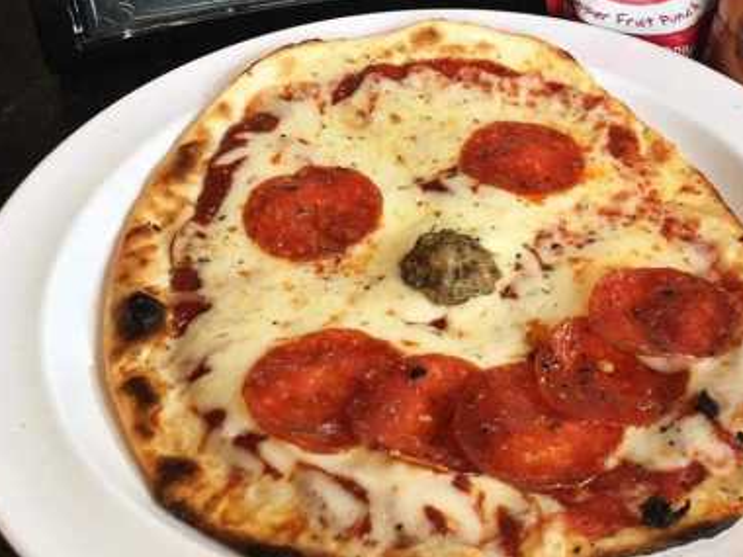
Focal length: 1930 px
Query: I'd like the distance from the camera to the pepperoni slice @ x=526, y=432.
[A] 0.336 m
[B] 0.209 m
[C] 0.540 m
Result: C
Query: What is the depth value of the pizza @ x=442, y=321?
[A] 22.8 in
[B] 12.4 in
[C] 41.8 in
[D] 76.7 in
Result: A
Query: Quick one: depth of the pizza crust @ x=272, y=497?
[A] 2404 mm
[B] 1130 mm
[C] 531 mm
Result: C
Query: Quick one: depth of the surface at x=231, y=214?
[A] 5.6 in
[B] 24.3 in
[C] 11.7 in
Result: B
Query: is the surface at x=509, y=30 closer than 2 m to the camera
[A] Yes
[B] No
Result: A
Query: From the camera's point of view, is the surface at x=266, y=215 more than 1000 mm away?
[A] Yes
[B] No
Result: B
